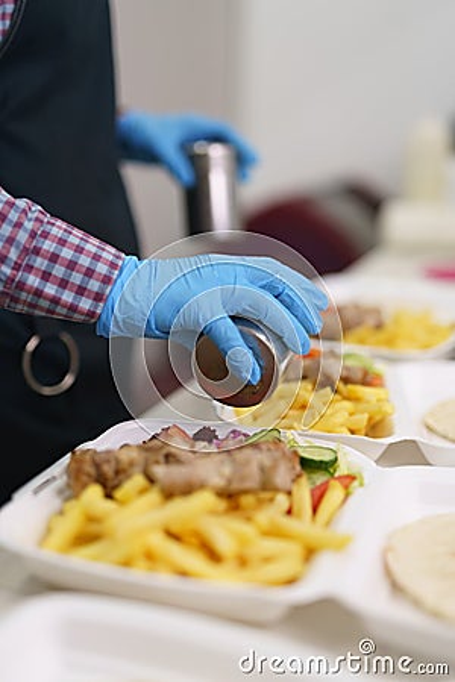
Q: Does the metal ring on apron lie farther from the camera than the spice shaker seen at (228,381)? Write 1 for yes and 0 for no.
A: 1
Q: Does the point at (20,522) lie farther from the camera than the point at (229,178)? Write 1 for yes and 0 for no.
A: 0
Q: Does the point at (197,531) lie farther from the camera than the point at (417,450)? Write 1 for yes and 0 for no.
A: 0
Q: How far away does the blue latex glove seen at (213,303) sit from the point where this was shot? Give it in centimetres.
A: 107.5cm.
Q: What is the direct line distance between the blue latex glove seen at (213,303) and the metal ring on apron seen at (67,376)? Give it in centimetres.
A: 36.3cm.
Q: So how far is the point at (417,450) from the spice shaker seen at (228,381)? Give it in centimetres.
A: 16.8cm.
